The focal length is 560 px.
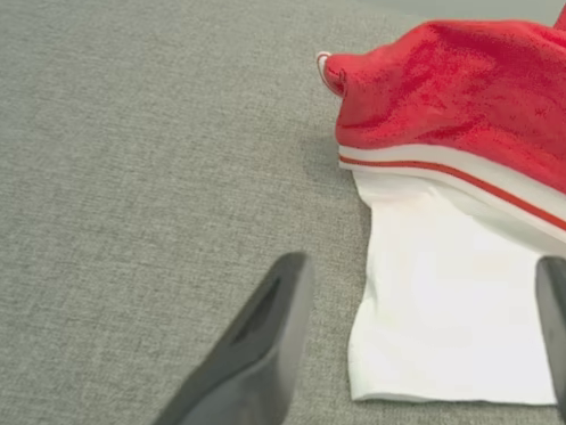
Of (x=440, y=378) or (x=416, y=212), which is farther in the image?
(x=416, y=212)

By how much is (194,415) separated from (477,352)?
0.422 ft

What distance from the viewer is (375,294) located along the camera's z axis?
0.191 metres

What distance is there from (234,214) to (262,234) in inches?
0.56

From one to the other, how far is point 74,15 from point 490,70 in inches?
9.01

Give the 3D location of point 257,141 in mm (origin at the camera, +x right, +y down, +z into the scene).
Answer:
(-10, -31, 252)

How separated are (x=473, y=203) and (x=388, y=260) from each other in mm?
51

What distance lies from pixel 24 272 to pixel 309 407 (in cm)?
10.2

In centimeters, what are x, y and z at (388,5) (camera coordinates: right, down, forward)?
(13.2, -25.8, 68.9)

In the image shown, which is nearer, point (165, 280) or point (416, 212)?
point (165, 280)

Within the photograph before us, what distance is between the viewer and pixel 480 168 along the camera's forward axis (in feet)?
0.702

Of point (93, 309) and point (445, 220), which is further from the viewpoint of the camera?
point (445, 220)

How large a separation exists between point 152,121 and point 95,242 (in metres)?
0.071

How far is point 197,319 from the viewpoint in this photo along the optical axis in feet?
0.610

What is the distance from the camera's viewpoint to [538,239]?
0.211 meters

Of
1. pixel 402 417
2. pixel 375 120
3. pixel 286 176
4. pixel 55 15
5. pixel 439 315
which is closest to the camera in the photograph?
pixel 402 417

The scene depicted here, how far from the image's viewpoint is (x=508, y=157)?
0.680 feet

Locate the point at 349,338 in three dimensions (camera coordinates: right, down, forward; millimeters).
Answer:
(22, 42, 182)

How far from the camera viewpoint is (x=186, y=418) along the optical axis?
0.240 feet

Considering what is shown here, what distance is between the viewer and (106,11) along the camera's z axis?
33.1 centimetres

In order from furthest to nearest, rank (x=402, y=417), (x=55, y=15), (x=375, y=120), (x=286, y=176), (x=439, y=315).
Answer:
1. (x=55, y=15)
2. (x=286, y=176)
3. (x=375, y=120)
4. (x=439, y=315)
5. (x=402, y=417)

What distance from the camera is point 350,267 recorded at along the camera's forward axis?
8.00 inches

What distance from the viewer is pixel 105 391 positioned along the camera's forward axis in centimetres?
16.9
